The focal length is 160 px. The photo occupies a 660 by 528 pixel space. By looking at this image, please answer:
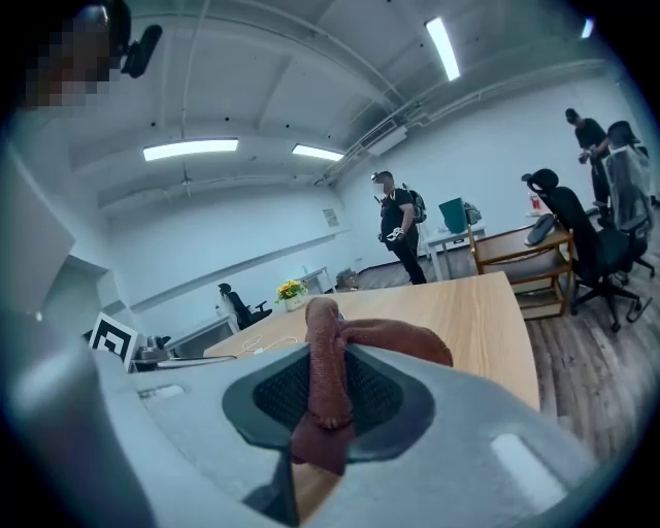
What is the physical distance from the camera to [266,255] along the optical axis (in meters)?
3.036

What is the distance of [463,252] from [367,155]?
330.8cm

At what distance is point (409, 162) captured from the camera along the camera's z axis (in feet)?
9.795

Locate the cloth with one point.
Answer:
(397, 337)

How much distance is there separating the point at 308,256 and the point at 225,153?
2.698 metres

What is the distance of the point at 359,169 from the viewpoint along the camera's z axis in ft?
12.928

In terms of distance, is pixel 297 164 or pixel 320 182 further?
pixel 320 182

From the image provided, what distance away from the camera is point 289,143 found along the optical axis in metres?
2.399

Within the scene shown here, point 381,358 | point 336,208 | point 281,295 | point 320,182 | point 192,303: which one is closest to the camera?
point 381,358

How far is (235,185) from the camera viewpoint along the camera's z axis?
8.955ft

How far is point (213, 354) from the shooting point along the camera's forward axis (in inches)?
23.90

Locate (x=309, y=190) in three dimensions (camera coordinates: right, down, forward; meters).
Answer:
(-0.599, -2.051, 4.029)

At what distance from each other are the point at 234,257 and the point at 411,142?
448.2cm

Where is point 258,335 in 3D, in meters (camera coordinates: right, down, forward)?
(-0.367, 0.356, 0.699)

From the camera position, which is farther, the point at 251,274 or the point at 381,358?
the point at 251,274

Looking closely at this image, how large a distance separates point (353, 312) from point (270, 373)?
53.5 centimetres

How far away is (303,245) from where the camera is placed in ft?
11.898

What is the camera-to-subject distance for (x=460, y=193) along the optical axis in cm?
246.6
